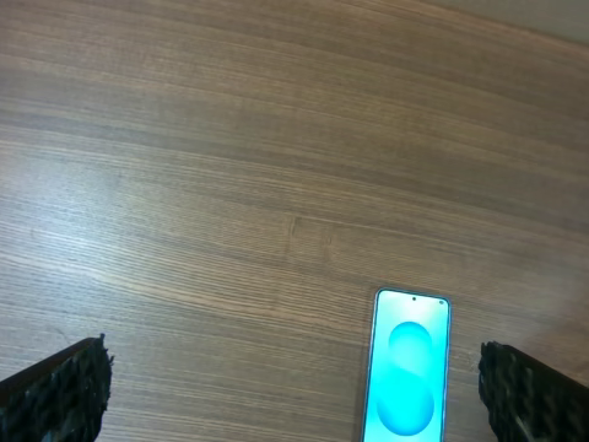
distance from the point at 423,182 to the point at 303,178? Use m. Roughly 0.123 metres.
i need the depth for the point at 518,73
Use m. Roughly 0.446 metres.
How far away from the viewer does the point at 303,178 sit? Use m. Roughly 0.388 metres.
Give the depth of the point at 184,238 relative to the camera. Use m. Roughly 0.362 metres.
